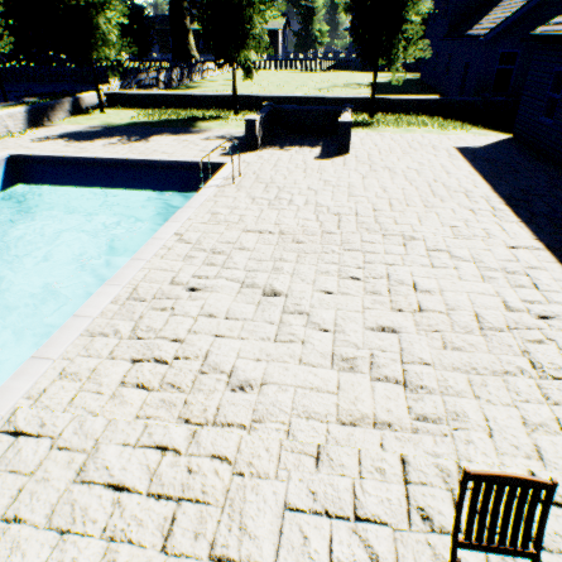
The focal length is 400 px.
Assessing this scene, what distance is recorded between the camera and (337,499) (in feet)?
11.2

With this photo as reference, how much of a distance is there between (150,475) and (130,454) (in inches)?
13.0

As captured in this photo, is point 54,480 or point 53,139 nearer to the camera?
point 54,480

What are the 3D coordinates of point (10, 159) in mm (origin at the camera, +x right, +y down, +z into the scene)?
(-8995, -4053, 13579)

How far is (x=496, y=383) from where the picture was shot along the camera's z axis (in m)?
4.50

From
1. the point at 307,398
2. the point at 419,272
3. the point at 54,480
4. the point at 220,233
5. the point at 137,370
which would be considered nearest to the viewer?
the point at 54,480

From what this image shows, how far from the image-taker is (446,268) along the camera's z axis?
674 centimetres

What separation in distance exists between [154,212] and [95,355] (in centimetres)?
957

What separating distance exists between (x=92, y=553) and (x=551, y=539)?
3500mm

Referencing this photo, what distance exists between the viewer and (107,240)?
13.7 meters

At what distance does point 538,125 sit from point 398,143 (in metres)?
4.62

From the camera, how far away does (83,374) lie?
4709 mm

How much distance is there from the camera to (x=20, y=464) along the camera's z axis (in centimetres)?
375

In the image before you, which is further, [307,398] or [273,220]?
[273,220]

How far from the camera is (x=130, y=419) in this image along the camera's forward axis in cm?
415

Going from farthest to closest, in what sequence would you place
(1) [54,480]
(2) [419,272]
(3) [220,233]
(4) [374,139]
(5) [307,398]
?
(4) [374,139] → (3) [220,233] → (2) [419,272] → (5) [307,398] → (1) [54,480]

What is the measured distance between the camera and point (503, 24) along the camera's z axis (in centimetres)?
1898

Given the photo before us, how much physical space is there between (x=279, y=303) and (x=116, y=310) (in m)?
2.32

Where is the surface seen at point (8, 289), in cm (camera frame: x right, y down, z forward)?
(-698, 21, 1050)

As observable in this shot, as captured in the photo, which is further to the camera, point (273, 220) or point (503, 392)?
point (273, 220)

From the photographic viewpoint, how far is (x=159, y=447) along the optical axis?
12.7ft

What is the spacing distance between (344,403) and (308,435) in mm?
555

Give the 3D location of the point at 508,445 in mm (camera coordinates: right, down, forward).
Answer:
(2164, 1558, 3829)
